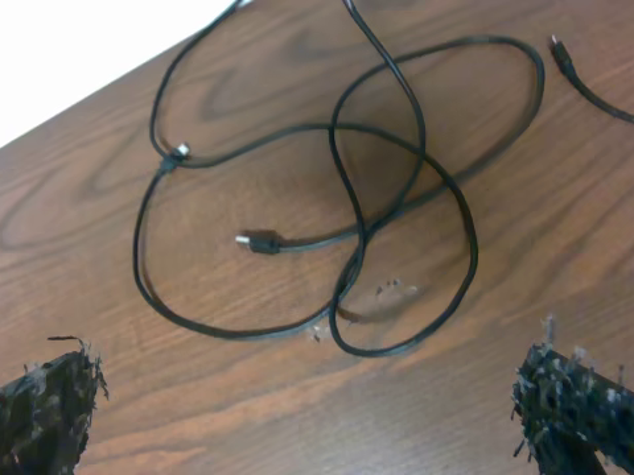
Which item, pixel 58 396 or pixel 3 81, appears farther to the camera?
pixel 3 81

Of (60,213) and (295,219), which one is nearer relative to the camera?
(295,219)

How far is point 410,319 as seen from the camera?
0.947ft

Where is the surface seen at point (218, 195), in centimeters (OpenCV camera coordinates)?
(-8.1, -3.4, 35.0)

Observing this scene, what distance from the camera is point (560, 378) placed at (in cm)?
8.4

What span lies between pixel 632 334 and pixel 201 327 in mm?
278

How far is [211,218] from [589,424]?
305mm

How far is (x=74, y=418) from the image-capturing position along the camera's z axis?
0.279 ft

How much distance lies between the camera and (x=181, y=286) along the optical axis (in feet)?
1.099

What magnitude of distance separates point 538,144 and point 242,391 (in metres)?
0.268

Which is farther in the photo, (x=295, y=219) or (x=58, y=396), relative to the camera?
(x=295, y=219)

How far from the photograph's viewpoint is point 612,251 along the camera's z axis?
273 millimetres

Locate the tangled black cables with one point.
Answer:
(363, 236)

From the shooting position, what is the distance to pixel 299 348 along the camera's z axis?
300 millimetres

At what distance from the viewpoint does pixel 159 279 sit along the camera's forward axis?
0.342m

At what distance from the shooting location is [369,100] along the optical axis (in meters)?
0.342

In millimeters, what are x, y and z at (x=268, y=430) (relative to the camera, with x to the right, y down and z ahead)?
(-33, 132, 290)

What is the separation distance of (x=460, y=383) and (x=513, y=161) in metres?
0.154
